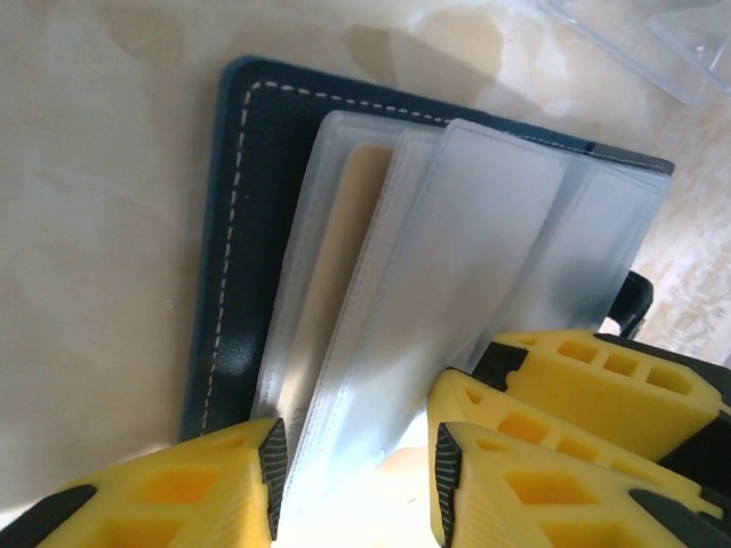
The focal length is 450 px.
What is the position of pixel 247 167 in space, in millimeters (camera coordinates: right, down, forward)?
(-17, -17, 69)

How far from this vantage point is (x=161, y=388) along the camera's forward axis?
0.085 meters

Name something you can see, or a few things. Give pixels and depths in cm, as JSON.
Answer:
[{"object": "card holder", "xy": [235, 230], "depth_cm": 7.4}]

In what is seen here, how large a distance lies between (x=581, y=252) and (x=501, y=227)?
4.9cm

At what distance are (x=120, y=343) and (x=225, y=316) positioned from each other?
1.8cm

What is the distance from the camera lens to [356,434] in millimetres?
118

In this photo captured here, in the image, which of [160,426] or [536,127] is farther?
[536,127]

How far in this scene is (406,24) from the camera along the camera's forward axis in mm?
79

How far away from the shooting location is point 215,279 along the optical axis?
7.6 cm

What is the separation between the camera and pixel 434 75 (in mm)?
88

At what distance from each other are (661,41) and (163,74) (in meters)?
0.138

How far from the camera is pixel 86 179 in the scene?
0.203 ft

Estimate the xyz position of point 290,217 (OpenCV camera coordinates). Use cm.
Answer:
(-1.2, -1.1, 7.9)

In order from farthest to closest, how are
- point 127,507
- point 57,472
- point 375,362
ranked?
point 375,362
point 57,472
point 127,507

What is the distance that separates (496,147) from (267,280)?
5.6 cm

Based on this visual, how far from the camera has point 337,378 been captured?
0.099 m

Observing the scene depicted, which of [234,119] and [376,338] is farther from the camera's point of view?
[376,338]

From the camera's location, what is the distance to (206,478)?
0.233 ft
